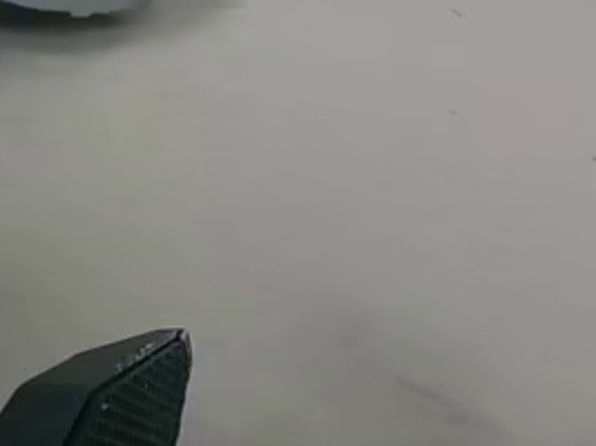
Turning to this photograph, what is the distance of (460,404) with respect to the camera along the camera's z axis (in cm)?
16.3

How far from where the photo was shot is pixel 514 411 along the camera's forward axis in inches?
6.44

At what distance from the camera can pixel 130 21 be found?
267mm

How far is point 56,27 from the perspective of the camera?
0.855 feet

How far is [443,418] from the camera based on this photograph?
0.160m

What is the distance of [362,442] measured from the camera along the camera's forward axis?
15.4cm
